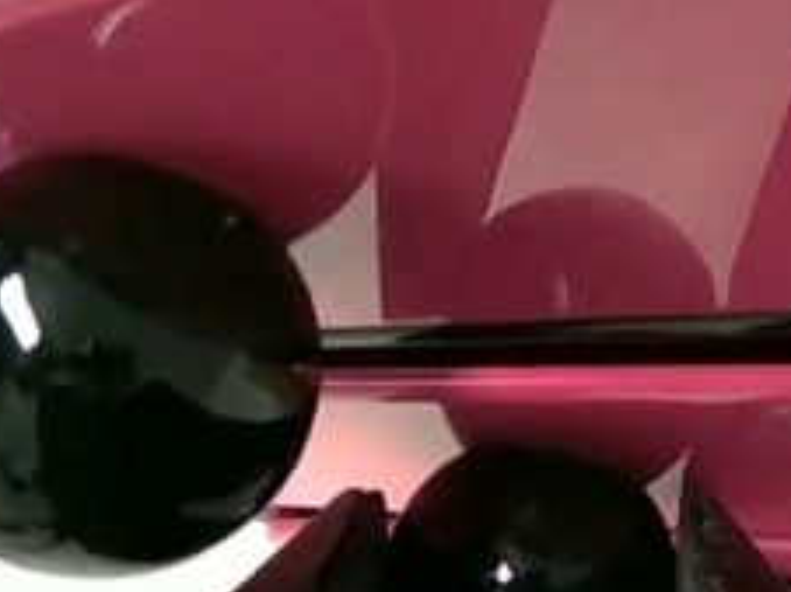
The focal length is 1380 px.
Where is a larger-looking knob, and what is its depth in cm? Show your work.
Pixel: (96, 362)
Edges: (94, 159), (94, 572)
Size in pixels = 572 - 159 = 413 px
True size: about 2.9 cm
Distance = focal length * true size / size in pixels = 1380 * 2.9 / 413 = 9.7 cm
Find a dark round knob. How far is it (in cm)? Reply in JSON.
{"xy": [530, 586], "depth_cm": 13.3}
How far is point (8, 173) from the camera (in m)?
0.094
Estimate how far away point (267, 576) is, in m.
0.118
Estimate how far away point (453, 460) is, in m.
0.145
